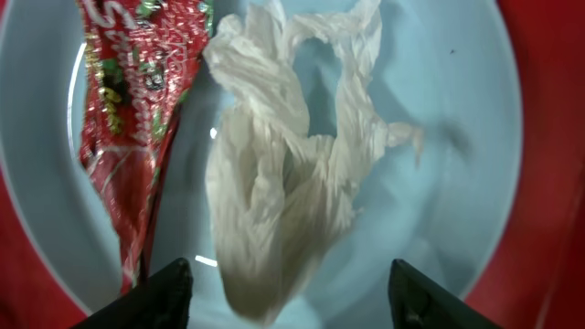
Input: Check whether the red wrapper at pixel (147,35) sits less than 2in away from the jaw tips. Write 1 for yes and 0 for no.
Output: 0
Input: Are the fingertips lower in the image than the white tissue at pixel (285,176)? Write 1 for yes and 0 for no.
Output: 1
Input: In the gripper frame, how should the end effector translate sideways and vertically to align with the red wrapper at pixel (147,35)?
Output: left: 2.1in, up: 2.7in
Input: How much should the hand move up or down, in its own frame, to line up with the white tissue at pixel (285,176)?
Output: up: 0.9in
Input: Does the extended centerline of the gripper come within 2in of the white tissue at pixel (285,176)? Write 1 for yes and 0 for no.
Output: 1
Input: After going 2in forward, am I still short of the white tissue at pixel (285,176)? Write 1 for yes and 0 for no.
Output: 0
